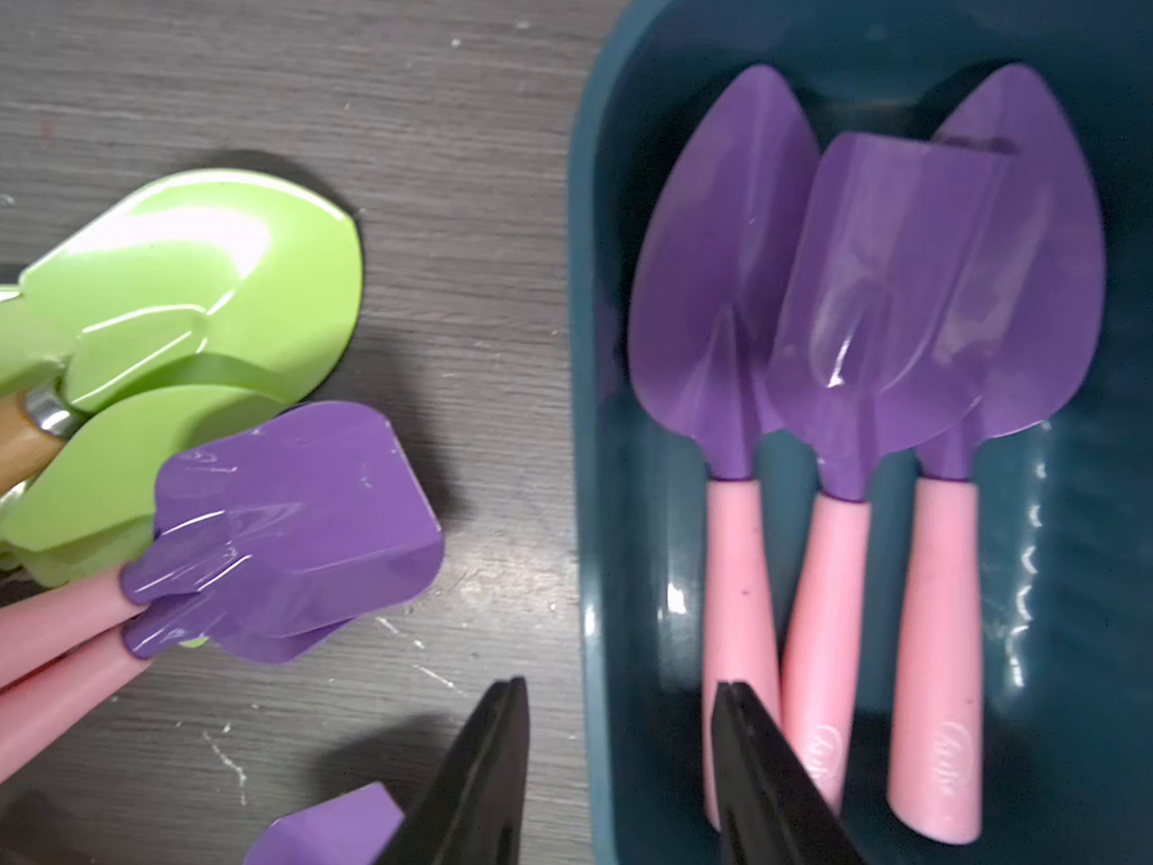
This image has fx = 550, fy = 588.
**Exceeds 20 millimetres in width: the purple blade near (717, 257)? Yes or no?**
yes

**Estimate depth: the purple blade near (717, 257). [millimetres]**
about 146 millimetres

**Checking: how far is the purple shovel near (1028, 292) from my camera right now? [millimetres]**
about 154 millimetres

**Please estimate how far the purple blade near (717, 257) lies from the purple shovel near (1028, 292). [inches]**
about 3.5 inches

